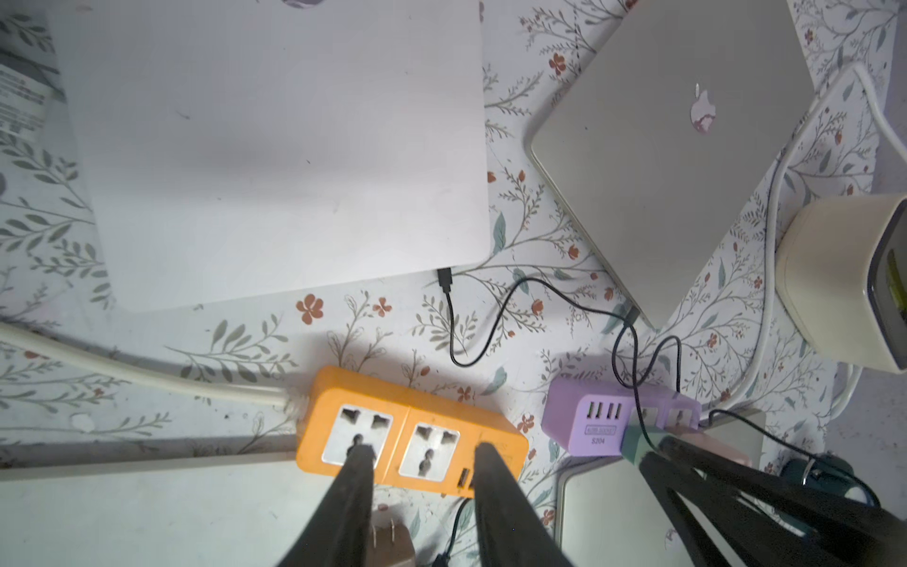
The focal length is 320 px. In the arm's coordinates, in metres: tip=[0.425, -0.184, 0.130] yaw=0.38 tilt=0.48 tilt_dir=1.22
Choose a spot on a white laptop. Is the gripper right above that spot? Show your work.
White laptop: at (281, 131)
Going straight down, the gripper lands at: (372, 342)
Offset right in the image ≈ -0.046 m
Offset up in the image ≈ 0.114 m
Image right, in the arm's axes = (cos(yaw), sin(yaw)) = (cos(0.38), sin(0.38)) = (0.929, 0.371)
Image up, in the arm's axes = (-sin(yaw), cos(yaw)) = (-0.371, 0.929)
Move = offset right × image right + offset up × image up = -0.046 × (0.929, 0.371) + 0.114 × (-0.371, 0.929) = (-0.085, 0.089) m
New position = tip + move = (0.425, -0.184) + (-0.085, 0.089) = (0.340, -0.095) m
Distance to move = √((-0.085)² + 0.089²) = 0.123 m
Lined up (within 0.02 m)? 0.123 ≥ 0.02, so no
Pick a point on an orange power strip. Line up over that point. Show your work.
Orange power strip: at (423, 432)
Going straight down, the gripper lands at: (372, 342)
Offset right in the image ≈ 0.028 m
Offset up in the image ≈ -0.051 m
Image right, in the arm's axes = (cos(yaw), sin(yaw)) = (cos(0.38), sin(0.38)) = (0.929, 0.371)
Image up, in the arm's axes = (-sin(yaw), cos(yaw)) = (-0.371, 0.929)
Move = offset right × image right + offset up × image up = 0.028 × (0.929, 0.371) + (-0.051) × (-0.371, 0.929) = (0.045, -0.037) m
New position = tip + move = (0.425, -0.184) + (0.045, -0.037) = (0.470, -0.221) m
Distance to move = √(0.045² + (-0.037)²) = 0.058 m
Lined up to begin with (within 0.02 m)? 0.058 ≥ 0.02, so no
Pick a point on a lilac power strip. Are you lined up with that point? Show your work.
Lilac power strip: at (590, 408)
Going straight down, the gripper lands at: (372, 342)
Offset right in the image ≈ 0.168 m
Offset up in the image ≈ -0.063 m
Image right, in the arm's axes = (cos(yaw), sin(yaw)) = (cos(0.38), sin(0.38)) = (0.929, 0.371)
Image up, in the arm's axes = (-sin(yaw), cos(yaw)) = (-0.371, 0.929)
Move = offset right × image right + offset up × image up = 0.168 × (0.929, 0.371) + (-0.063) × (-0.371, 0.929) = (0.179, 0.004) m
New position = tip + move = (0.425, -0.184) + (0.179, 0.004) = (0.604, -0.180) m
Distance to move = √(0.179² + 0.004²) = 0.179 m
Lined up (within 0.02 m)? 0.179 ≥ 0.02, so no
